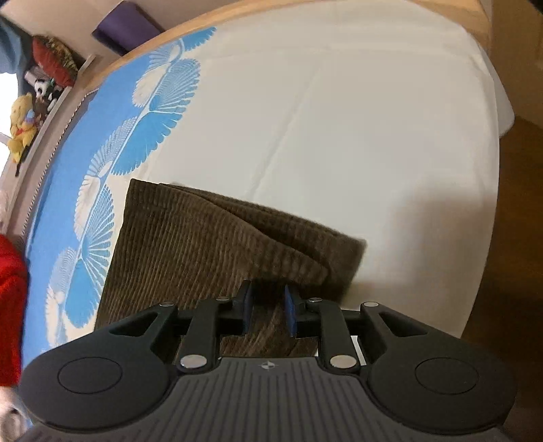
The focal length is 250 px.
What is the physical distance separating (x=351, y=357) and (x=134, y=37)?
1277 millimetres

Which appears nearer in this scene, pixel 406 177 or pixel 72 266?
pixel 406 177

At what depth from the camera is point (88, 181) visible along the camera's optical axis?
47.0cm

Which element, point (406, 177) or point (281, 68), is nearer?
point (406, 177)

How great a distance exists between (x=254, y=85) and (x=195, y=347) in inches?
12.17

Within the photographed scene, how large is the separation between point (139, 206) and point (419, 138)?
250 millimetres

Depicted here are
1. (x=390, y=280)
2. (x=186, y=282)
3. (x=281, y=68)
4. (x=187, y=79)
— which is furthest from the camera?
(x=187, y=79)

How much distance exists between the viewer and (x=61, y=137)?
2.866ft

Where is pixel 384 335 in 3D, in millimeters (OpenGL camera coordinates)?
(35, -33, -68)

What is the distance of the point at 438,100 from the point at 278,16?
0.302 m

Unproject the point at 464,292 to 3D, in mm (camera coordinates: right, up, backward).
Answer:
(131, -43, -132)

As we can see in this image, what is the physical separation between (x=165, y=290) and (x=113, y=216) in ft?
0.811

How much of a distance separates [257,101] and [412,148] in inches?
7.20

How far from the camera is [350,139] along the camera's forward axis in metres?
0.206

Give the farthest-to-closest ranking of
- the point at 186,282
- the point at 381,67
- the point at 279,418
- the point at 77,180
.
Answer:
the point at 77,180 > the point at 381,67 > the point at 186,282 > the point at 279,418

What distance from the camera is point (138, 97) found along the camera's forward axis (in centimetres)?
46.3

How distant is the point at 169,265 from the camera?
192mm

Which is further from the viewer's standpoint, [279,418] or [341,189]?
[341,189]

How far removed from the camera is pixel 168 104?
0.376 meters

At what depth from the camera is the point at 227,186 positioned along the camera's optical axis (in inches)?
9.95

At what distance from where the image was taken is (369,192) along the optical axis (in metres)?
0.185

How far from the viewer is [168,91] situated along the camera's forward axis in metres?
0.397

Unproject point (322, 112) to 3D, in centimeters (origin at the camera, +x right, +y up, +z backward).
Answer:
(5.0, 11.3, -22.7)
